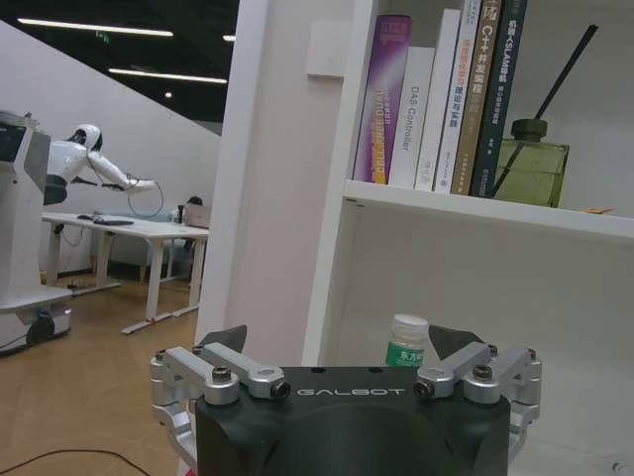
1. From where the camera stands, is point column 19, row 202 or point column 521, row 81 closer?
Point column 521, row 81.
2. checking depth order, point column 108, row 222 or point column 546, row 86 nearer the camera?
Point column 546, row 86.
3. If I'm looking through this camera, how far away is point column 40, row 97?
3.40 metres.
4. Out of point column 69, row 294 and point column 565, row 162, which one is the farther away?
Point column 69, row 294.
